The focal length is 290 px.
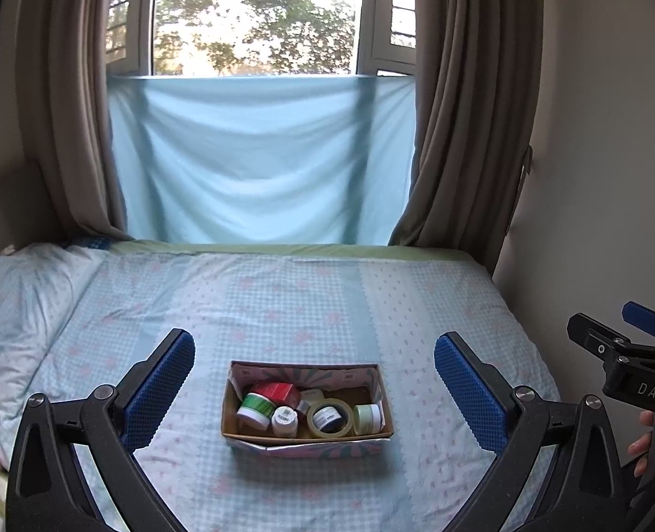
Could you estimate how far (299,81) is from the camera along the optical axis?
896 mm

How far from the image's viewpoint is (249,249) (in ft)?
3.325

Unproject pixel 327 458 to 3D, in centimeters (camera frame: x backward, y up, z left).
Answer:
(-48.8, -39.4, -0.5)

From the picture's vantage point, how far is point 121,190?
39.72 inches

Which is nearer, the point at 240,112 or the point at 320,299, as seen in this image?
the point at 320,299

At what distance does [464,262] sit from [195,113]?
1.212 m

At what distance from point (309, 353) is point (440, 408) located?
35.8cm

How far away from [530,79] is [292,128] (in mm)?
959

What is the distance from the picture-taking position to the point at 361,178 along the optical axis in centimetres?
114.9

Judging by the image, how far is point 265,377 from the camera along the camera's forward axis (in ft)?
1.904

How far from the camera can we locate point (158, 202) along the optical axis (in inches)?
44.40

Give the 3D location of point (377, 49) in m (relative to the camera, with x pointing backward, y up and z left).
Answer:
(-0.837, 0.809, -0.199)

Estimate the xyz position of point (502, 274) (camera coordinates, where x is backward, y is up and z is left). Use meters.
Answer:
(-1.098, -0.047, -0.774)

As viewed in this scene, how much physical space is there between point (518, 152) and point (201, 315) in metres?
1.225

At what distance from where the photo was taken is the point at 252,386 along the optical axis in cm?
59.8

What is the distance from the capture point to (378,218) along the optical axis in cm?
127.5

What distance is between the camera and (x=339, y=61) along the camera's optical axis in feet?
2.932

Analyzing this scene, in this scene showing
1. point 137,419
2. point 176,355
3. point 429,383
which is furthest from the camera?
point 429,383

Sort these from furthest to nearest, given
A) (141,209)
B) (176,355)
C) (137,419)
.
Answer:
1. (141,209)
2. (176,355)
3. (137,419)

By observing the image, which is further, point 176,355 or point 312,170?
point 312,170

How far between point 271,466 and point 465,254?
1.049m

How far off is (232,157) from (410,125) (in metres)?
0.728

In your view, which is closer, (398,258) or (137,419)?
(137,419)
